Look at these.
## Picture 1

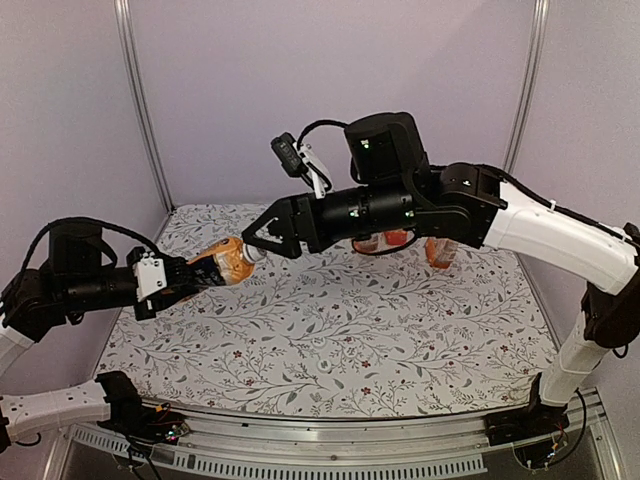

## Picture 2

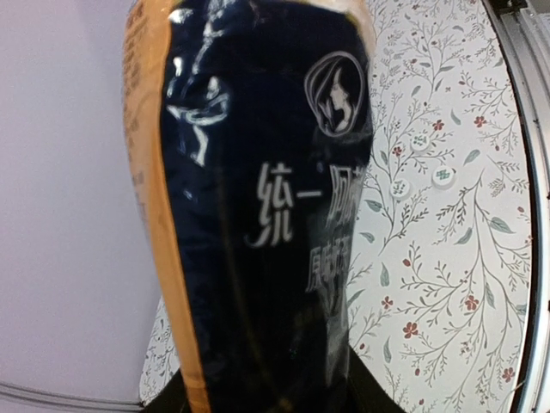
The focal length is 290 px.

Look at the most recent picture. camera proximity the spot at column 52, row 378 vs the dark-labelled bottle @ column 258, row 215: The dark-labelled bottle @ column 258, row 215.
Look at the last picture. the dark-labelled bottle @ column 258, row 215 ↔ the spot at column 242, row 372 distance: 3.0 cm.
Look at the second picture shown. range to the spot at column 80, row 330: 52.1 cm.
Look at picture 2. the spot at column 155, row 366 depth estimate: 57.3 cm.
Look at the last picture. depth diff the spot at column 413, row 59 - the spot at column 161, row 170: 38.9 cm.
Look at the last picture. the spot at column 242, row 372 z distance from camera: 4.8 cm.
